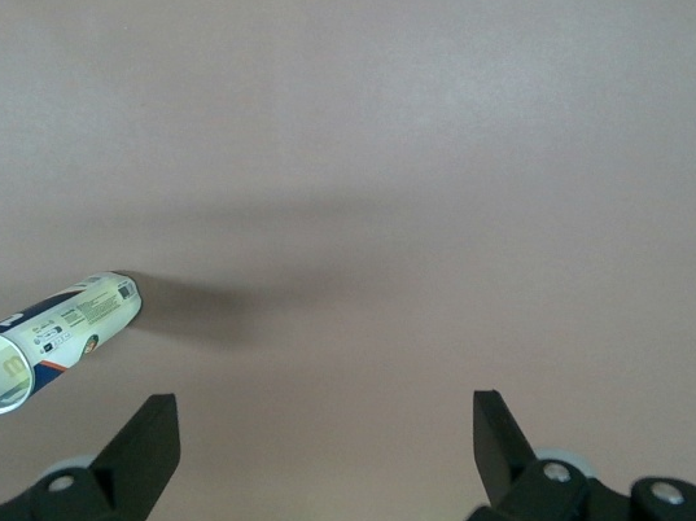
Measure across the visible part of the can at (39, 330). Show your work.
Actual span ≈ 7.3 cm
Endpoints: (28, 307), (60, 375)
Span in the image = √((60 - 28)² + (375 - 307)²) = 75 px
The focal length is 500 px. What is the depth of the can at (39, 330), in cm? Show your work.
Distance from the camera = focal length · actual span / span in the image = 500 · 7.3 / 75 = 48.7 cm
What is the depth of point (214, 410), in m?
0.645
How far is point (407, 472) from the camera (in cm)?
64.2
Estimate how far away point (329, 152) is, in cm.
58.2
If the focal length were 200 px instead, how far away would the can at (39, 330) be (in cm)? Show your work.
Distance from the camera = focal length · actual span / span in the image = 200 · 7.3 / 75 = 19.5 cm
